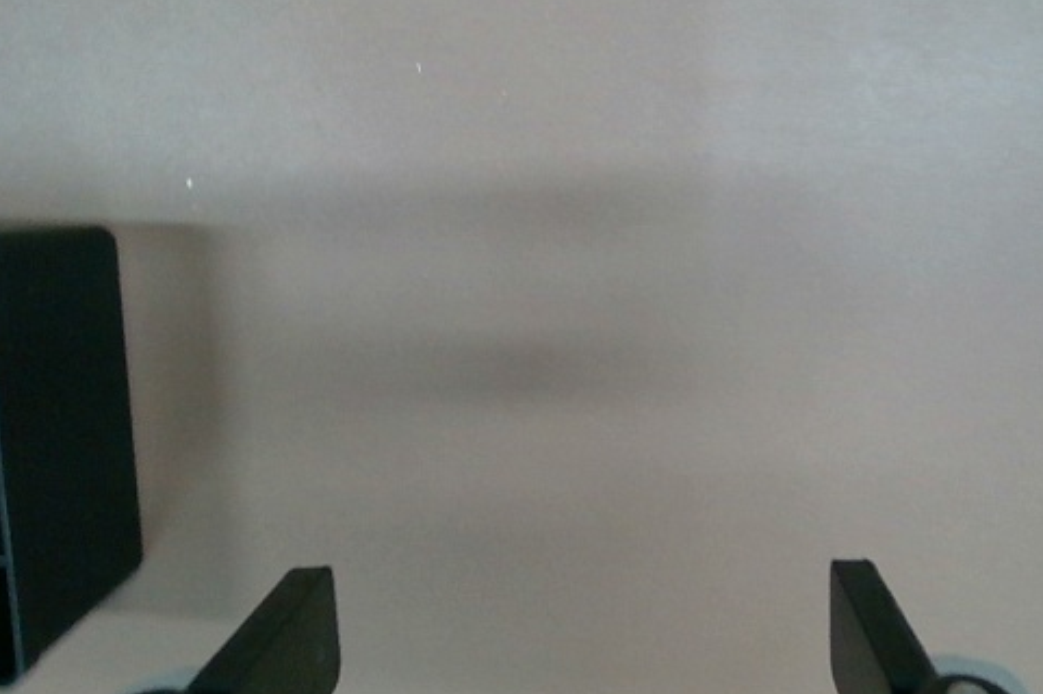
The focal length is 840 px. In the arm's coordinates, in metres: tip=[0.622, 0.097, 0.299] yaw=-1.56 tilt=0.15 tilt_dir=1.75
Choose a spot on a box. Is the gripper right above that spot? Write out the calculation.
Box: pixel (27, 441)
Where the gripper would land: (695, 305)
Gap right in the image ≈ -0.333 m
Gap up in the image ≈ -0.059 m
Image right, in the arm's axes = (cos(yaw), sin(yaw)) = (cos(-1.56), sin(-1.56)) = (0.011, -1.000)
Image up, in the arm's axes = (-sin(yaw), cos(yaw)) = (1.000, 0.011)
Move = gap right · image right + gap up · image up = -0.333 · (0.011, -1.000) + (-0.059) · (1.000, 0.011) = (-0.063, 0.332) m
New position = tip + move = (0.622, 0.097) + (-0.063, 0.332) = (0.559, 0.429) m
Length of the move = √((-0.063)² + 0.332²) = 0.338 m
Lined up (within 0.02 m)? 0.338 ≥ 0.02, so no
